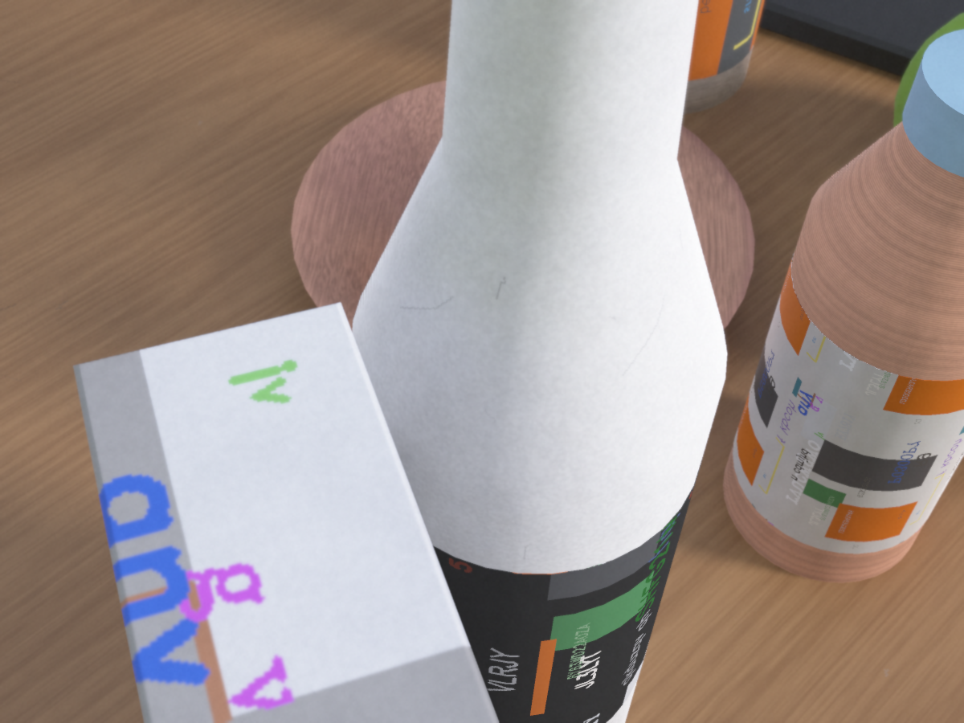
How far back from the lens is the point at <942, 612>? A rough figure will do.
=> 13 in, roughly.
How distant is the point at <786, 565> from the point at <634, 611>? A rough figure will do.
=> Somewhere around 5 in.
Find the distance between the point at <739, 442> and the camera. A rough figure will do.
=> The point at <739, 442> sits about 13 in away.
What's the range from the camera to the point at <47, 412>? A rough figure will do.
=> Looks like 14 in.
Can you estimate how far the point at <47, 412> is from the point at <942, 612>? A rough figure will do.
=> Around 10 in.
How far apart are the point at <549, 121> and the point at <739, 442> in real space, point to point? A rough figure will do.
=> Estimated: 8 in.
